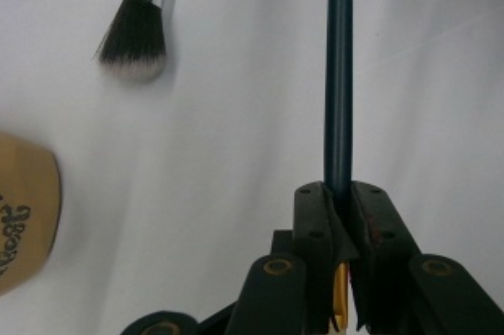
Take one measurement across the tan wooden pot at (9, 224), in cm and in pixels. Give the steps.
Real size ≈ 7.1 cm
Edges: (9, 135), (9, 290)
Size in the image = 290 - 135 = 155 px
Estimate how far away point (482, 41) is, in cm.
16.0
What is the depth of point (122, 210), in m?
0.179
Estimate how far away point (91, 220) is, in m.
0.181
